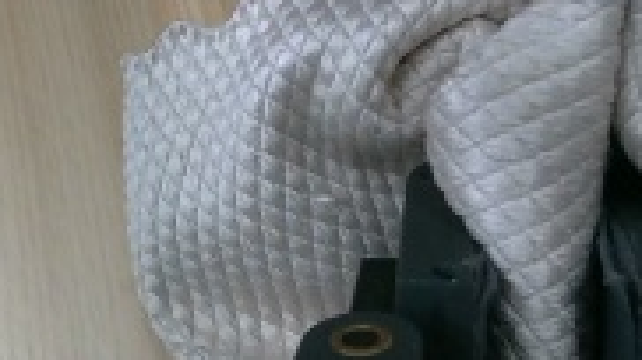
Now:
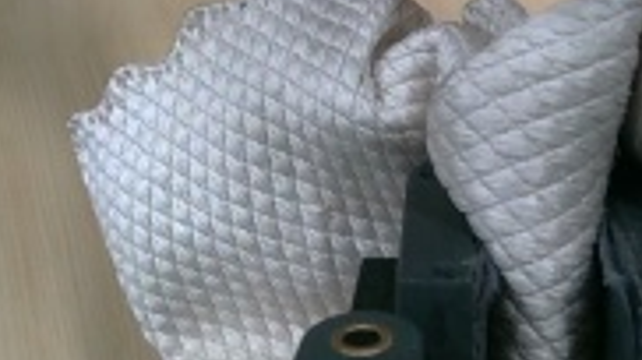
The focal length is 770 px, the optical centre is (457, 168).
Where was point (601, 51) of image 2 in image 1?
moved
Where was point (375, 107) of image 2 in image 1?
moved
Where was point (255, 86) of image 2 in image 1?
moved
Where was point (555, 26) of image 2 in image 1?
moved
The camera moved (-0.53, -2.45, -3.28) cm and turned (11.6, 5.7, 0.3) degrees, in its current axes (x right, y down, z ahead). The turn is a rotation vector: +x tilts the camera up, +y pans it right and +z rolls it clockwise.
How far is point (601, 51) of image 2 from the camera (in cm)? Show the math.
Match in image 1: it moved, so can't triangulate
Depth ≈ 8.0 cm
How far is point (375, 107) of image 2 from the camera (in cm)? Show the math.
Match in image 1: it moved, so can't triangulate
Depth ≈ 9.5 cm
